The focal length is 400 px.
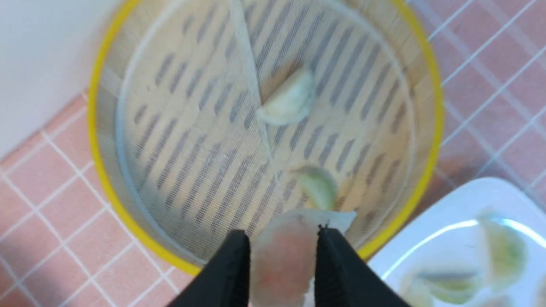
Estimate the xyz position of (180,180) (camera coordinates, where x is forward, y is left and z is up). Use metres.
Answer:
(0.329, 0.077, -0.022)

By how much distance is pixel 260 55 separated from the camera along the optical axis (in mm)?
343

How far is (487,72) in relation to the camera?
0.38 meters

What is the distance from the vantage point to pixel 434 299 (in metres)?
0.33

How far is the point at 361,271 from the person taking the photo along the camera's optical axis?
89mm

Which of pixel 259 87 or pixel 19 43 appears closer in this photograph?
pixel 19 43

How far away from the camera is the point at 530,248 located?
345mm

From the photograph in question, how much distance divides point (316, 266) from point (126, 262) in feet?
0.93

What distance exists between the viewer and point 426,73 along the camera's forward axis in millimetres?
308

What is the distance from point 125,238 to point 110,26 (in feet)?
0.58

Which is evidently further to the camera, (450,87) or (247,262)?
(450,87)

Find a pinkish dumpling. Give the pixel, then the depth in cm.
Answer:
[280,264], 12.4 cm

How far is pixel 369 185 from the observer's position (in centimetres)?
33.1

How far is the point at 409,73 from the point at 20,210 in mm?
354

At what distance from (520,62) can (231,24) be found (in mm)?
272

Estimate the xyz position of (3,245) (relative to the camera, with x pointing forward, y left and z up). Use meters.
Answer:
(0.347, 0.234, -0.081)

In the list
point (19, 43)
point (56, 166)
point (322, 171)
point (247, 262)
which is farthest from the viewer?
point (56, 166)

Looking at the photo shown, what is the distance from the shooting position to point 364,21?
0.34 m
